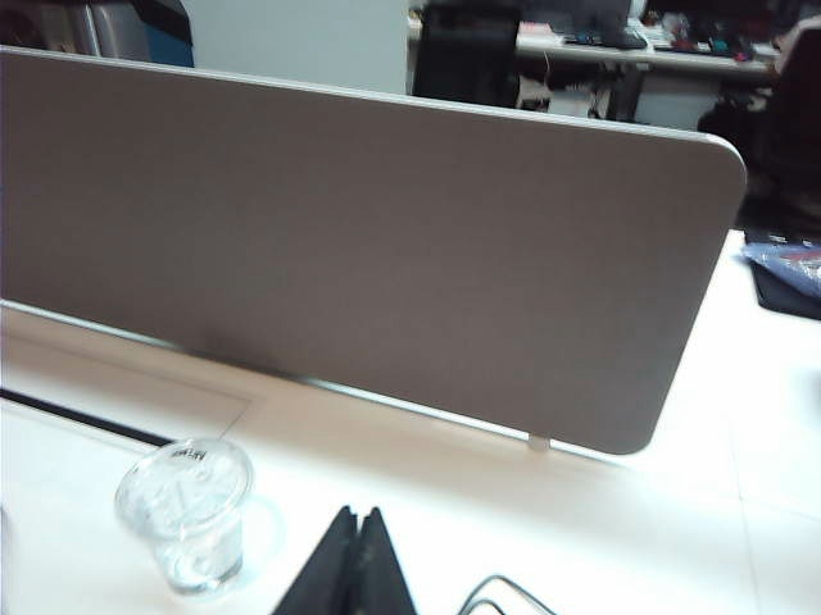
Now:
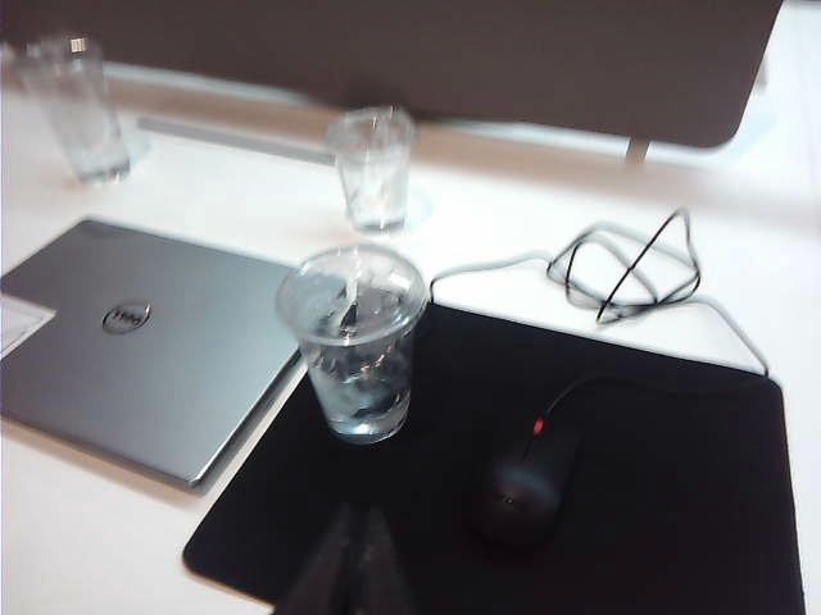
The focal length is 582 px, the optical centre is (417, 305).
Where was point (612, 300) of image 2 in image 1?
out of view
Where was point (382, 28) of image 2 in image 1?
[244, 289]
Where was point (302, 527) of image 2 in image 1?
out of view
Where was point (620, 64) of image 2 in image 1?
[514, 360]
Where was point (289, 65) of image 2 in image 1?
[137, 309]
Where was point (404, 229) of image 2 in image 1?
[240, 582]
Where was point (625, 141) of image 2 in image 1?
[523, 432]
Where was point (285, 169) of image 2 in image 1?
[106, 461]
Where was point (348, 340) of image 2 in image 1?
out of view
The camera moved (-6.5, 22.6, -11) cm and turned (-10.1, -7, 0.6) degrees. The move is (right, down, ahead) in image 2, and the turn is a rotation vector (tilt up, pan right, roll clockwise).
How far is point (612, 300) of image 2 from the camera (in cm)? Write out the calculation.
Match in image 1: out of view, so can't triangulate
Depth: about 54.3 cm
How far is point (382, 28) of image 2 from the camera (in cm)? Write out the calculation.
Match in image 1: (244, 289)
Lens distortion: small
With the camera's turn undone = (244, 289) rotated by (10.1, 7, -0.6) degrees = (316, 188)
Shift in y = 188 - 28 = 160 px
Pixels from centre = 188 - 305 = -117 px
Depth = (focal length * move down - pixels from centre * move ahead) / shift = (582 * 22.6 - (-117) * (-11)) / 160 = (13153.2 - 1287) / 160 = 11866.2 / 160 = 74.2 cm
